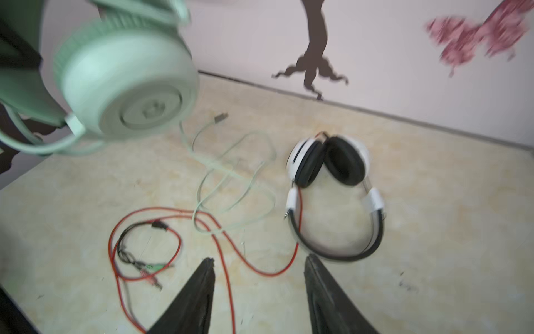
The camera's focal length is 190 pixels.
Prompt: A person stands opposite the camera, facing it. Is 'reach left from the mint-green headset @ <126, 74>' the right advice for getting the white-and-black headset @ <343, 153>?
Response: Yes

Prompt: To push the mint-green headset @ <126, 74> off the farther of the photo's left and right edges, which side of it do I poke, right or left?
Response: Left

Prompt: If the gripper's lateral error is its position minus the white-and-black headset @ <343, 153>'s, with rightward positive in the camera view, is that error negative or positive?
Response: Negative

